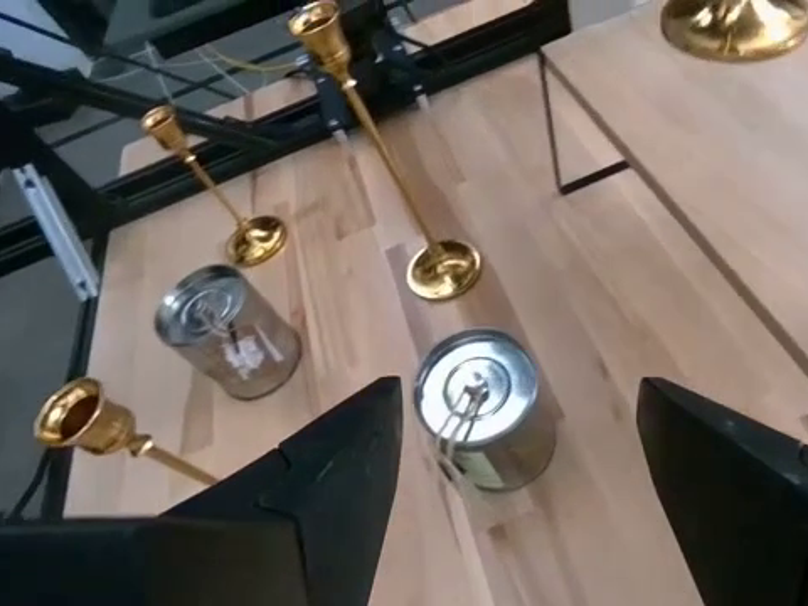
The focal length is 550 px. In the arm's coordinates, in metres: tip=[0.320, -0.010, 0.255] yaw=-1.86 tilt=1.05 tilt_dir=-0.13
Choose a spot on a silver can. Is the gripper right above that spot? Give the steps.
Silver can: at (485, 404)
Going straight down, the gripper lands: below the image
Offset right in the image ≈ -0.057 m
Offset up in the image ≈ 0.097 m
Image right, in the arm's axes = (cos(yaw), sin(yaw)) = (cos(-1.86), sin(-1.86)) = (-0.285, -0.958)
Image up, in the arm's axes = (-sin(yaw), cos(yaw)) = (0.958, -0.285)
Move = offset right · image right + offset up · image up = -0.057 · (-0.285, -0.958) + 0.097 · (0.958, -0.285) = (0.109, 0.027) m
Target = tip + move = (0.320, -0.010) + (0.109, 0.027) = (0.429, 0.017) m
Length of the move = √(0.109² + 0.027²) = 0.112 m
Lined up (within 0.02 m)? 0.112 ≥ 0.02, so no
